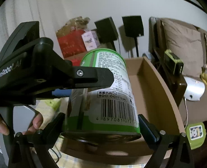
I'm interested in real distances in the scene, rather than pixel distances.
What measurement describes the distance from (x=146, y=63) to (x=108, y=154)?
0.333 metres

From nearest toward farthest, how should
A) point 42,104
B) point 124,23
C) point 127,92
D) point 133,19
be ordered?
1. point 127,92
2. point 42,104
3. point 133,19
4. point 124,23

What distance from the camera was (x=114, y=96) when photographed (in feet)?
0.269

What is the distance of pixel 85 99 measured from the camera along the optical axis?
0.260ft

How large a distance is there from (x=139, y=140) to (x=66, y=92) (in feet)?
0.683

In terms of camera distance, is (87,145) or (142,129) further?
(87,145)

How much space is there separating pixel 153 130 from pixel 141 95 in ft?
0.781

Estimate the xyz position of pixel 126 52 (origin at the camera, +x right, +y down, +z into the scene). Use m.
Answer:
(0.280, -0.392, 0.992)

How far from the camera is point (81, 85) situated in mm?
65

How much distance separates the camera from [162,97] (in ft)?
0.596

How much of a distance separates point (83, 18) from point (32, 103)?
1079 millimetres

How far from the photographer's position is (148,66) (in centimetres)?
28.0

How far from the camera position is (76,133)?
6.5 centimetres

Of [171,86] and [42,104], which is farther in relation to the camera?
[42,104]

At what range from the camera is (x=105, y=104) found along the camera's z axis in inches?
2.94

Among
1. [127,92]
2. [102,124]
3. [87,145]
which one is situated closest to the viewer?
[102,124]

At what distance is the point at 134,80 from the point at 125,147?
272 millimetres

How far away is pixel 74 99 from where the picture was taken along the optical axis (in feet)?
0.285

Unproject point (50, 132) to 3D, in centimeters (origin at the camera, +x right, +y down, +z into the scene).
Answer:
(-5.0, 4.4, 6.0)

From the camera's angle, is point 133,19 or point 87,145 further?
point 133,19

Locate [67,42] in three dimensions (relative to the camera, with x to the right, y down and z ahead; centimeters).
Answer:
(-30.7, -36.8, 63.8)

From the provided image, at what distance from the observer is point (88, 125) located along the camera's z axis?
6.4 centimetres

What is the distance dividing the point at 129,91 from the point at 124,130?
48 mm
